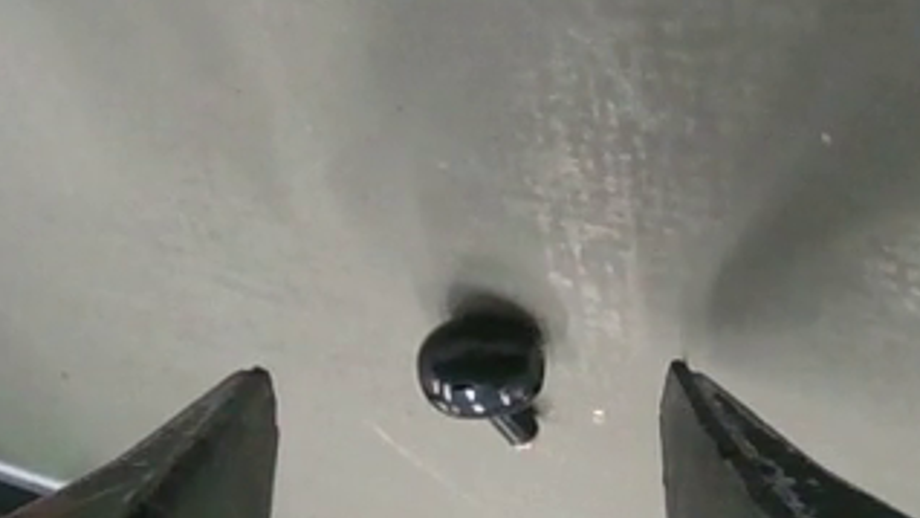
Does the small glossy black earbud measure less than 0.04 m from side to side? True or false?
true
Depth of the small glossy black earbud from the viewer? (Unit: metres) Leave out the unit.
0.162
